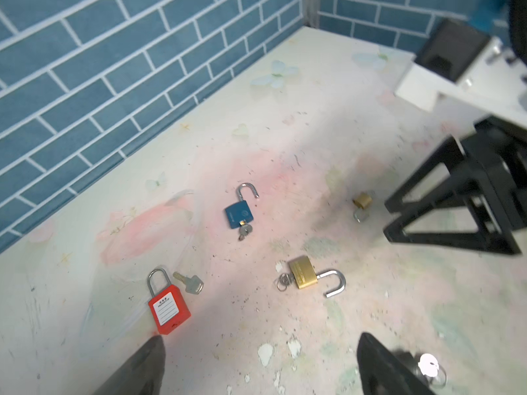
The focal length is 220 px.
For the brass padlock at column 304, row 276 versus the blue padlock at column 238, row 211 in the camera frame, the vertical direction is down.
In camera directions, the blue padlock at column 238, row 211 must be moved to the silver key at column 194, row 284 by 61 mm left, 99 mm down and 30 mm back.
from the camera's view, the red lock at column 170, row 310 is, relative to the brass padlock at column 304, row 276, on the left.
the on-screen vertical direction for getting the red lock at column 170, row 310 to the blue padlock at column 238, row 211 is up
